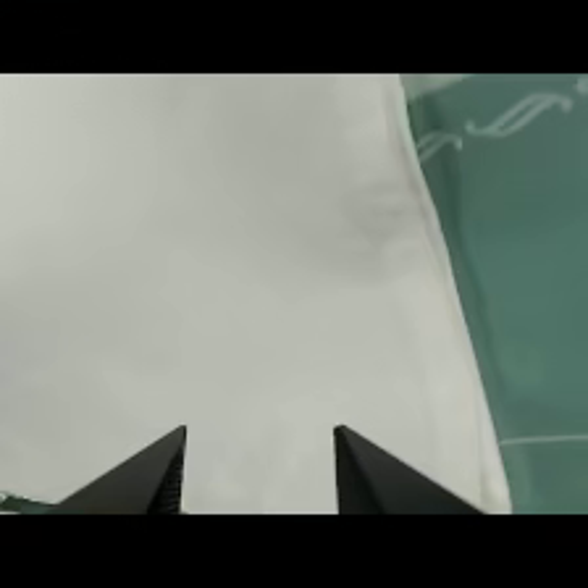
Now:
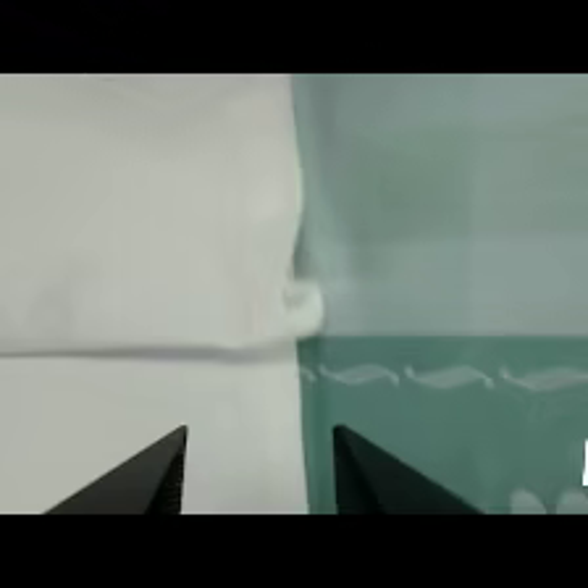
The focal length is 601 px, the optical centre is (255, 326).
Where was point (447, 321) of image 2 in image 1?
out of view
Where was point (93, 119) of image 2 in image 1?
out of view
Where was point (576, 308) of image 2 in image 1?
out of view
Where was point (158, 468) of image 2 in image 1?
on the gripper
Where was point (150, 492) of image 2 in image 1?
on the gripper
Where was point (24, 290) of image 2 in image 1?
[155, 158]
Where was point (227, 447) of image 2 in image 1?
[365, 301]
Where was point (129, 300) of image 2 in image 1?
[250, 131]
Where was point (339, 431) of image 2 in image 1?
on the gripper
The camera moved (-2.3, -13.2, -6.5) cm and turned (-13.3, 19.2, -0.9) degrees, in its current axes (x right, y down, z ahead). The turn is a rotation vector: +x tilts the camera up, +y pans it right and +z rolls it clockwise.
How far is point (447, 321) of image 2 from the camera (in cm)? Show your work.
Same point in image 1: out of view, so can't triangulate
Estimated depth ≈ 24.0 cm
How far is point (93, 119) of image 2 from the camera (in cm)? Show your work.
Same point in image 1: out of view, so can't triangulate
Estimated depth ≈ 24.7 cm
